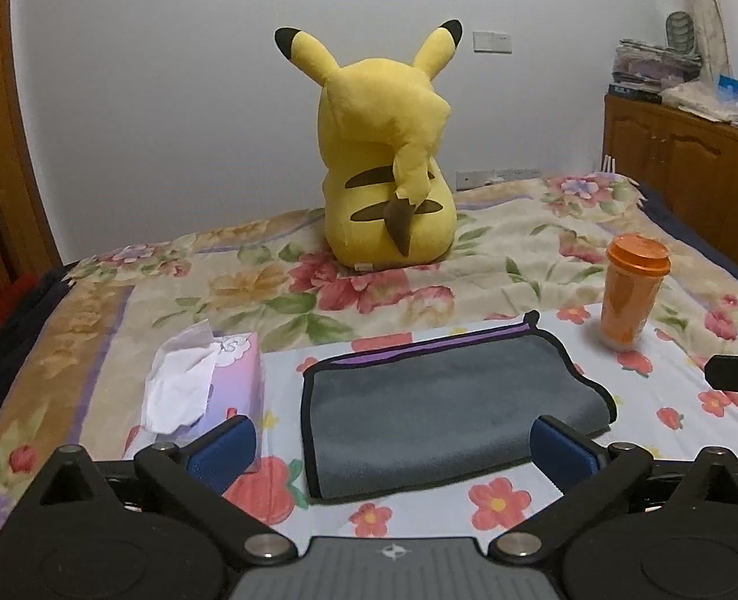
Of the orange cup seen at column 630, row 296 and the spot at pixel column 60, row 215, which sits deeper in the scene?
Between the orange cup seen at column 630, row 296 and the spot at pixel column 60, row 215, the object deeper in the scene is the spot at pixel column 60, row 215.
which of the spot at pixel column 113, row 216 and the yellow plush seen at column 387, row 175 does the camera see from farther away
Looking at the spot at pixel column 113, row 216 and the yellow plush seen at column 387, row 175, the one further back is the spot at pixel column 113, row 216.
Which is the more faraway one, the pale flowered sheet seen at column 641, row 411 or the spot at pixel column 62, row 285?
Between the pale flowered sheet seen at column 641, row 411 and the spot at pixel column 62, row 285, the greater distance from the camera belongs to the spot at pixel column 62, row 285.
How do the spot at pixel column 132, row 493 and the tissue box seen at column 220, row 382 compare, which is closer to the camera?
Of the spot at pixel column 132, row 493 and the tissue box seen at column 220, row 382, the lower depth value goes to the spot at pixel column 132, row 493.
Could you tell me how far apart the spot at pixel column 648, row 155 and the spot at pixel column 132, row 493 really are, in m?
Straight-line distance, the spot at pixel column 648, row 155 to the spot at pixel column 132, row 493: 1.976 metres.
